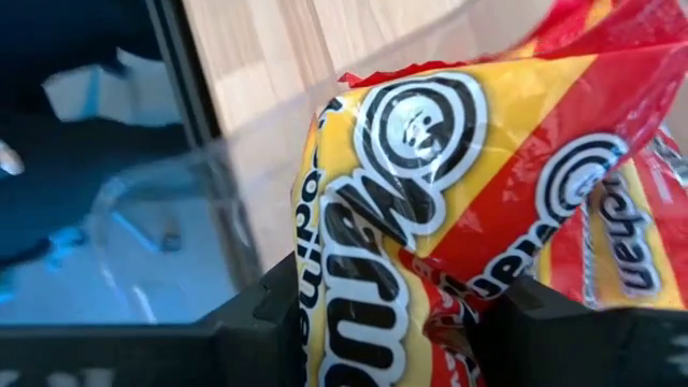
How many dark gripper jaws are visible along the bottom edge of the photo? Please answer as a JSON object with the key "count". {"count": 2}
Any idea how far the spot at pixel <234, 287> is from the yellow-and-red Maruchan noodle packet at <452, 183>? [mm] 244 mm
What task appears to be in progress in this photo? Picking or placing packaged goods
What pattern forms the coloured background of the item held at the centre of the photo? Red and yellow diagonal bands
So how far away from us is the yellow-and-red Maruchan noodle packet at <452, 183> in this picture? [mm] 63 mm
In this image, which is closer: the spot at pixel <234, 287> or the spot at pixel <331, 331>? The spot at pixel <331, 331>
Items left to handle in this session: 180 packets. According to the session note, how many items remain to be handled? 180 packets
